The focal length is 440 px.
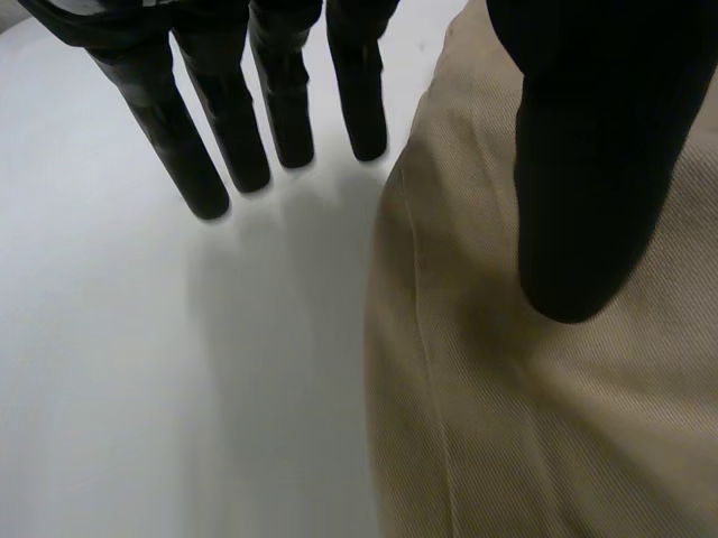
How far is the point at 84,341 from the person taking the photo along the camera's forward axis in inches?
10.30

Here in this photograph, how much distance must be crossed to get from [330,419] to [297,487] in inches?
1.23

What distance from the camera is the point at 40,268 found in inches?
11.72

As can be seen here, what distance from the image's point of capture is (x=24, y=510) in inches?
8.70

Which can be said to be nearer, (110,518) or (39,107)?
(110,518)

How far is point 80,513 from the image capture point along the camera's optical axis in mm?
213

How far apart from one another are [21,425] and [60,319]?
0.06m

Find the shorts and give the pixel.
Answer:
(539, 392)

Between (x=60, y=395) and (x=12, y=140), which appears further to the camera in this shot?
(x=12, y=140)

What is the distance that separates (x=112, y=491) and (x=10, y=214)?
0.768ft

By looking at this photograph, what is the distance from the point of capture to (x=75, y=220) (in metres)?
0.31

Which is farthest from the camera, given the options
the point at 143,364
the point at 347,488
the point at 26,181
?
the point at 26,181

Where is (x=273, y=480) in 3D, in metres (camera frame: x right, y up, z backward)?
(-0.039, -0.093, -0.195)

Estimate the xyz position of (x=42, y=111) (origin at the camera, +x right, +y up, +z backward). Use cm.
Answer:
(-28.2, 14.3, -38.7)

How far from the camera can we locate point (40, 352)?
0.872 ft

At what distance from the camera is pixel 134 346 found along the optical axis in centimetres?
25.2

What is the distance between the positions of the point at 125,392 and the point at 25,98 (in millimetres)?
339

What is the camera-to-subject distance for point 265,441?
0.20 metres
